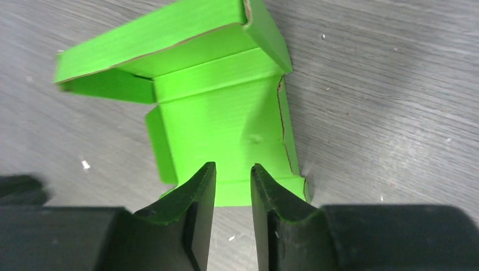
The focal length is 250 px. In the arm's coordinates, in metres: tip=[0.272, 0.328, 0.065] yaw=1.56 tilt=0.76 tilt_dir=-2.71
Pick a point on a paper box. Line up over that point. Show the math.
Paper box: at (195, 60)
Going straight down, the gripper lands at: (257, 148)
Offset right in the image ≈ -0.047 m
Offset up in the image ≈ 0.068 m
Image right, in the arm's axes = (cos(yaw), sin(yaw)) = (cos(1.56), sin(1.56)) = (0.011, 1.000)
Image up, in the arm's axes = (-sin(yaw), cos(yaw)) = (-1.000, 0.011)
Move = offset right * image right + offset up * image up = -0.047 * (0.011, 1.000) + 0.068 * (-1.000, 0.011) = (-0.069, -0.046) m
Goal = tip + move = (0.272, 0.328) + (-0.069, -0.046) = (0.203, 0.282) m
Length of the move = sqrt((-0.069)^2 + (-0.046)^2) = 0.083 m
Lined up before moving (within 0.02 m)? 0.083 >= 0.02, so no
